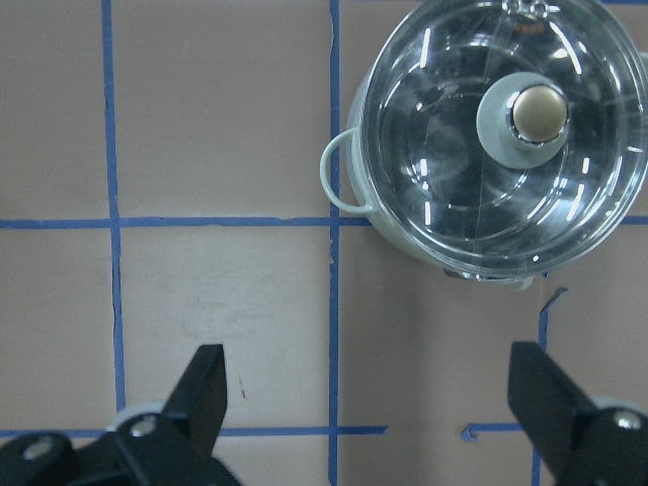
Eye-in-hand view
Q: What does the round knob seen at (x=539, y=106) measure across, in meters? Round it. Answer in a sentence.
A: In reality, the round knob seen at (x=539, y=106) is 0.04 m wide.
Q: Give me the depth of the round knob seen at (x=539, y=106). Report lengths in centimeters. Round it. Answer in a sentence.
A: In camera coordinates, the round knob seen at (x=539, y=106) has a depth of 32 cm.
